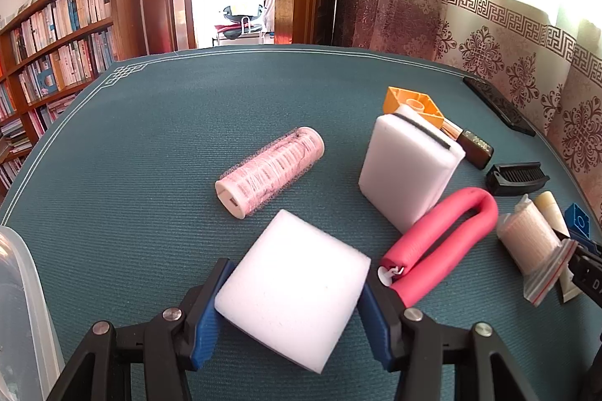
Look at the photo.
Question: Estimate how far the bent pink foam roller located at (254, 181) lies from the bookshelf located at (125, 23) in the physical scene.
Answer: 109.1 cm

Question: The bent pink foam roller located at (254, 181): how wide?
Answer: 2.6 cm

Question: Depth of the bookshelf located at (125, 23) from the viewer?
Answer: 67.1 cm

